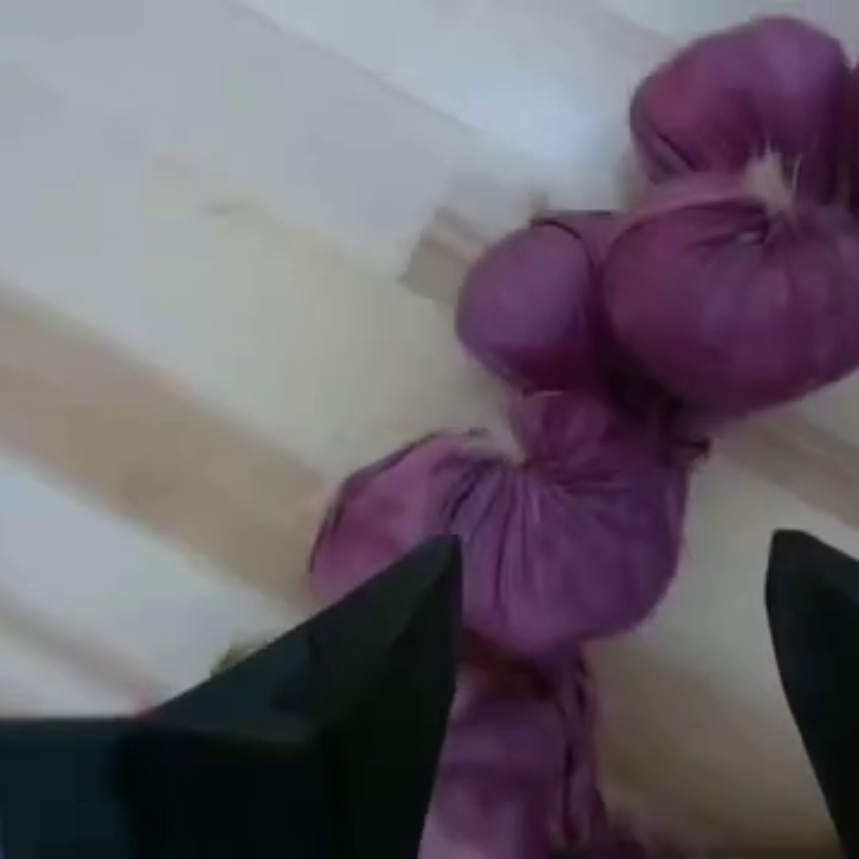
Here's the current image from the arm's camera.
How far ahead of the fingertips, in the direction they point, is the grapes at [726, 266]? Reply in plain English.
Looking down the gripper's axis, the fingertips are behind the grapes at [726, 266] by 3.7 centimeters.
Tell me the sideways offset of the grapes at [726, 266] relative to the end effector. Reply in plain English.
The side-to-side move that centers the gripper on the grapes at [726, 266] is 2.1 centimeters to the right.
